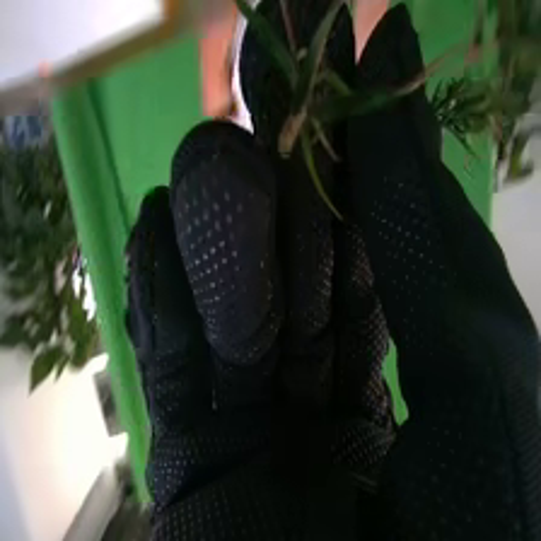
<question>How far is the point at 105,262 from me, looking through this camera (centimeters)?</question>
<answer>The camera is 125.0 cm from the point at 105,262.</answer>
<question>From the camera, how far is the point at 129,76 (centimeters)?</question>
<answer>Maybe 114.6 cm.</answer>
<question>Estimate the real-world distance between the point at 105,262 and the point at 78,208. (Unit: centimeters)</question>
<answer>Best guess: 16.5 cm.</answer>
